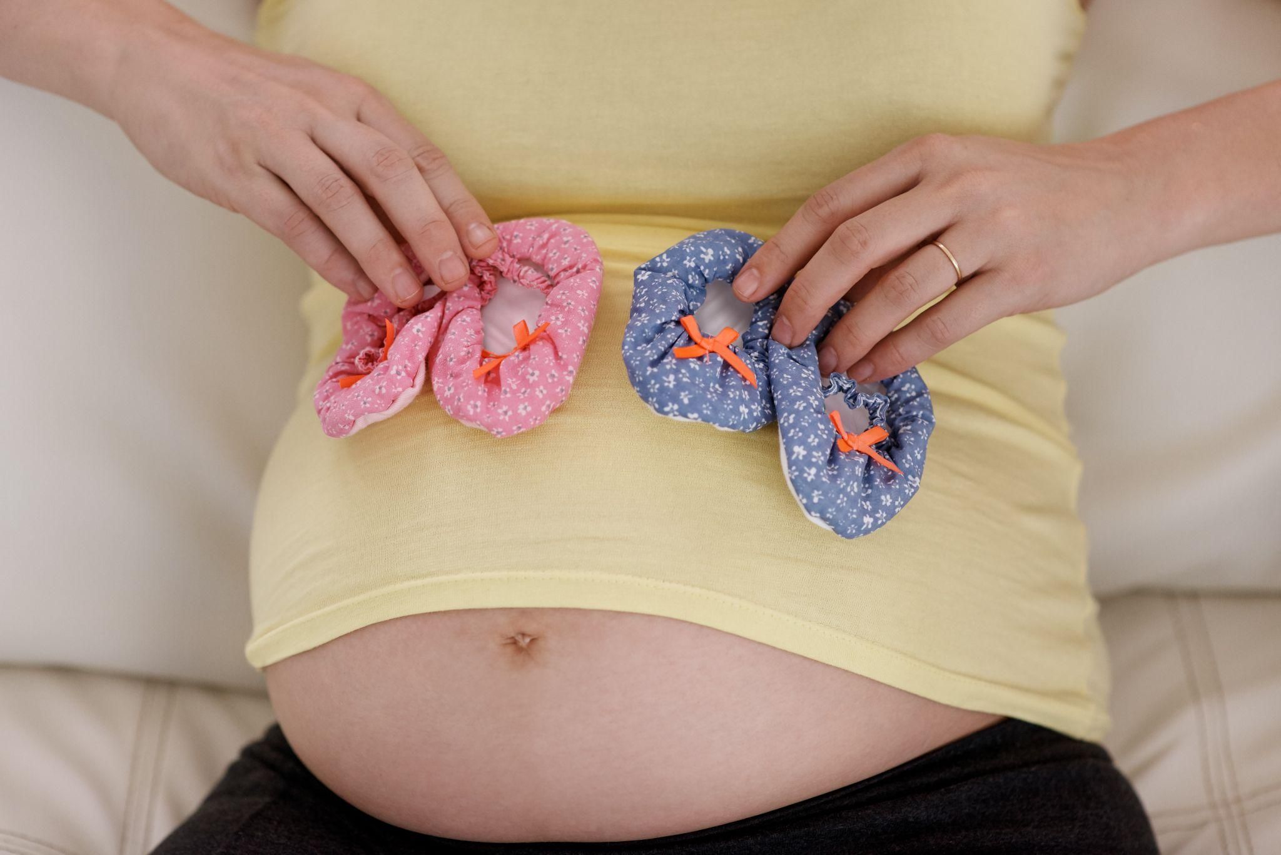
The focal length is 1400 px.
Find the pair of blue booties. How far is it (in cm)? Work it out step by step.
Location: (777, 384)
Edges: (635, 279), (912, 495)
Span in pixels = √((912 - 635)² + (495 - 279)²) = 351 px
True span ≈ 13.4 cm
Depth = focal length × true span / span in pixels = 1400 × 13.4 / 351 = 53.4 cm
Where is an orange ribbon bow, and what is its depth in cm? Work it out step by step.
Location: (520, 345)
Edges: (471, 374), (550, 322)
Span in pixels = √((550 - 471)² + (374 - 322)²) = 95 px
True span ≈ 3.7 cm
Depth = focal length × true span / span in pixels = 1400 × 3.7 / 95 = 54.5 cm
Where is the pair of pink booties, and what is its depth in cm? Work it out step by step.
Location: (459, 339)
Edges: (318, 410), (600, 279)
Span in pixels = √((600 - 318)² + (410 - 279)²) = 311 px
True span ≈ 12.4 cm
Depth = focal length × true span / span in pixels = 1400 × 12.4 / 311 = 55.8 cm
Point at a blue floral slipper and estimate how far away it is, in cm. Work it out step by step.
Location: (848, 437)
Edges: (805, 340), (887, 522)
Span in pixels = √((887 - 805)² + (522 - 340)²) = 200 px
True span ≈ 7.6 cm
Depth = focal length × true span / span in pixels = 1400 × 7.6 / 200 = 53.2 cm
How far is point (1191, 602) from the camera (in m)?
0.754
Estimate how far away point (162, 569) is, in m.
0.718
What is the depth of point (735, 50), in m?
0.589
